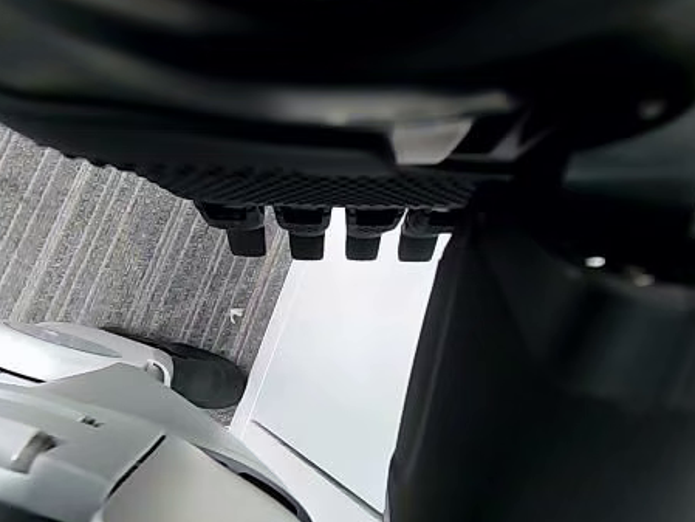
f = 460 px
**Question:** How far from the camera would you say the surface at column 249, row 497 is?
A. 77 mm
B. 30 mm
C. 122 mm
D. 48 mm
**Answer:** A.

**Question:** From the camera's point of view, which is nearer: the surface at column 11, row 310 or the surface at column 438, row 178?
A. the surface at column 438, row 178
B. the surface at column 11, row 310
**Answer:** A.

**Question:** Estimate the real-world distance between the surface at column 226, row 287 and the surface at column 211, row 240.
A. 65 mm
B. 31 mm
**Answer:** A.

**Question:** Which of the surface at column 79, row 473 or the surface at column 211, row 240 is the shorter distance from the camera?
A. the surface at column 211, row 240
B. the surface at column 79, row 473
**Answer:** B.

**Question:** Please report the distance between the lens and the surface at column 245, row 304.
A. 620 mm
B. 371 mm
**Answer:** A.

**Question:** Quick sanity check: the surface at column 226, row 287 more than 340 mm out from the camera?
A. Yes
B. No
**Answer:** A.

